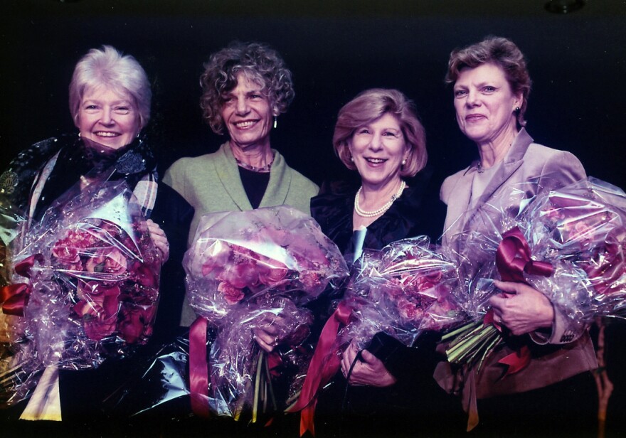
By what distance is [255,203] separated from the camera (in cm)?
231

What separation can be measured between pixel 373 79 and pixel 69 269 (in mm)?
1384

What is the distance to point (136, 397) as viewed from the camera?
2219mm

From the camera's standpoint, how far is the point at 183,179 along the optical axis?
234 cm

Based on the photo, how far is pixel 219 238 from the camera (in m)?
2.15

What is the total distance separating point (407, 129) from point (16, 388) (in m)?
1.83

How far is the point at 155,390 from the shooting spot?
2.22m

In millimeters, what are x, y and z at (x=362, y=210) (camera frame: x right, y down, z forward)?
(198, -33, 2312)

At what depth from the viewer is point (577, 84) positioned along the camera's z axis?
2344 millimetres

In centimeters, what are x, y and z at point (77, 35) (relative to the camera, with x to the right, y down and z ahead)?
(-98, -77, 241)

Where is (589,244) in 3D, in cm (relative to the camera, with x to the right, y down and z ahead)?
(97, 9, 203)

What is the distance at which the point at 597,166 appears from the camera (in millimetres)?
2297

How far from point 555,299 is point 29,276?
1.93 m

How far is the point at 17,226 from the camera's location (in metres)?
2.27

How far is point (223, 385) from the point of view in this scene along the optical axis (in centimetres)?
217

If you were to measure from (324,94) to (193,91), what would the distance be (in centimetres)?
54

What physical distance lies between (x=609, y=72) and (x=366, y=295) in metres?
1.36

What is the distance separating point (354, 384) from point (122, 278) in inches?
37.6
